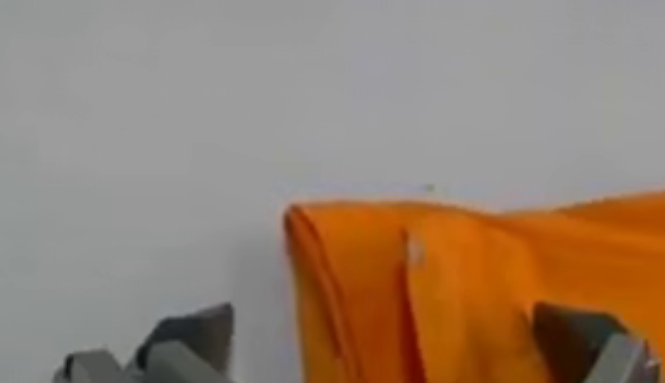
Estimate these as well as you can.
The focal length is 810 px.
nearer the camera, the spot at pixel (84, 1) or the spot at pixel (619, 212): the spot at pixel (619, 212)
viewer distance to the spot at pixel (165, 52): 351 millimeters
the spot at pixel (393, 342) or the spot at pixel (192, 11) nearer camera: the spot at pixel (393, 342)
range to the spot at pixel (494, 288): 263 millimeters
